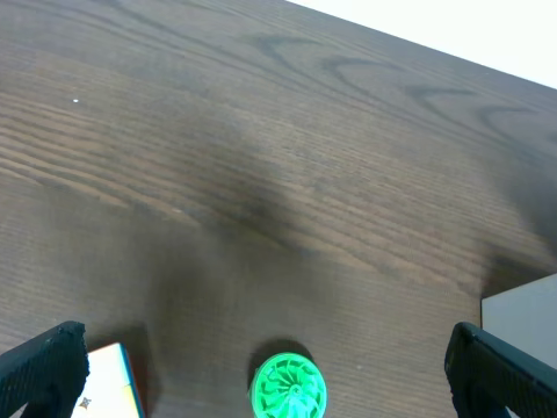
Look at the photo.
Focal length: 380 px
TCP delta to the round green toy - 1.8 cm right; 14.6 cm down; 10.5 cm forward
